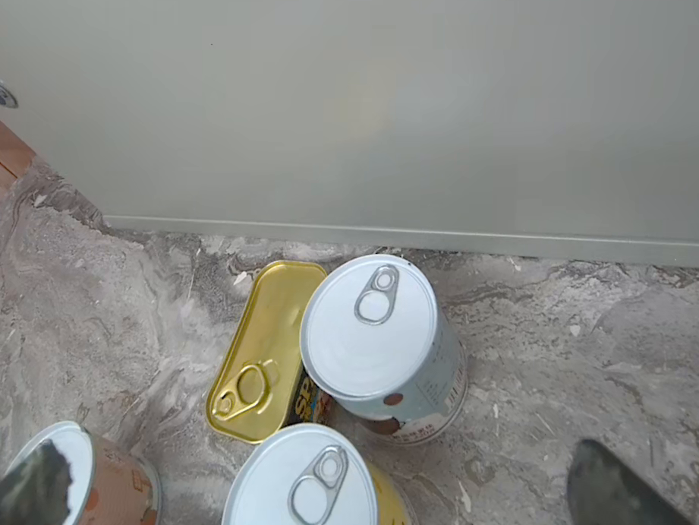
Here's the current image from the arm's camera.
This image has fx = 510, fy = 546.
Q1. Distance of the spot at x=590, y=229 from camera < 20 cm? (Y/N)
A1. N

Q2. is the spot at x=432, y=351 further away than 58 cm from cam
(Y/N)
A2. N

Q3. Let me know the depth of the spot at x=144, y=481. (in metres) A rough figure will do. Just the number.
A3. 0.33

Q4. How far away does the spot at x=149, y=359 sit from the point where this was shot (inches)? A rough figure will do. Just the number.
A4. 16

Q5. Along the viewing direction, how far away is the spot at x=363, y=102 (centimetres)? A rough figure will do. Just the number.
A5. 25

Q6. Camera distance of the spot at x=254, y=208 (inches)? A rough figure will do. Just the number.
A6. 15

